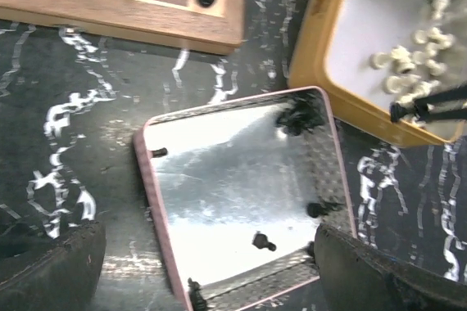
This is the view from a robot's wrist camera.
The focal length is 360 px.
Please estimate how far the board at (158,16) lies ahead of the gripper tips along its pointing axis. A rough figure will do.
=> ~8 inches
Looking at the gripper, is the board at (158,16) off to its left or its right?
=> Left
